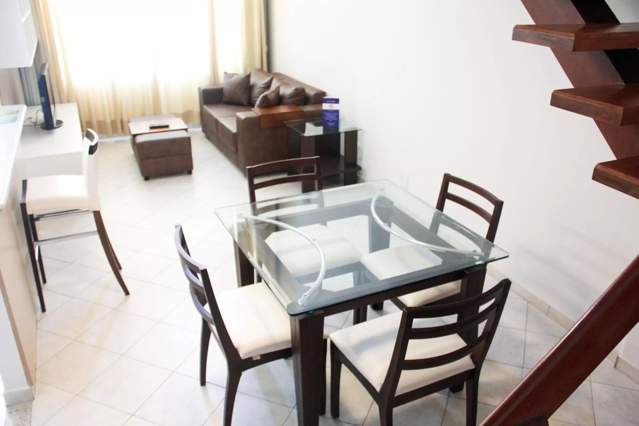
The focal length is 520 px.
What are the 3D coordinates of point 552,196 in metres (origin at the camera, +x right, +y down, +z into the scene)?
(1.27, -0.09, 2.83)

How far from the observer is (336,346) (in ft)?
7.03

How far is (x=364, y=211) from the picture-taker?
273 cm

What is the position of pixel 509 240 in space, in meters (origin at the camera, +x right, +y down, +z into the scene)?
(1.17, 0.17, 3.20)

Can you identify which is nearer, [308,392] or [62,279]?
[308,392]

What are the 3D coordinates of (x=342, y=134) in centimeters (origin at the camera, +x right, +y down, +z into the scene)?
(22, -73, 487)

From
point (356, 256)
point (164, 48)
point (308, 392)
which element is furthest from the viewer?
point (164, 48)

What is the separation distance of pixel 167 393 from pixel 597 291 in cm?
220

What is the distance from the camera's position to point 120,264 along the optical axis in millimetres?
3391

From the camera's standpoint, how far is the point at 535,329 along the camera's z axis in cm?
288

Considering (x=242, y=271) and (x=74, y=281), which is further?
(x=74, y=281)

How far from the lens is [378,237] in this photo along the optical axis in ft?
8.43

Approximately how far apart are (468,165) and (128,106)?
165 inches

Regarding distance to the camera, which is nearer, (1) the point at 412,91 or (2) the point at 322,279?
(2) the point at 322,279

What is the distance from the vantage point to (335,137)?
15.9ft

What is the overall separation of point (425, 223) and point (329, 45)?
285cm

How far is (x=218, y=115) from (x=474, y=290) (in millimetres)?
3913

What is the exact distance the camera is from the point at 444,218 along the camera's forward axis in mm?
2641

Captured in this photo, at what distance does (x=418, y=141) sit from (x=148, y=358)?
7.76ft

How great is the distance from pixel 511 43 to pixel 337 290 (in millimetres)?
1809

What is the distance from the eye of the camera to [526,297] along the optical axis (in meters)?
3.13

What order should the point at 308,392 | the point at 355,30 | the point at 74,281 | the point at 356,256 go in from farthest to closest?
the point at 355,30 → the point at 74,281 → the point at 356,256 → the point at 308,392

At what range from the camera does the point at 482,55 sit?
10.2 ft
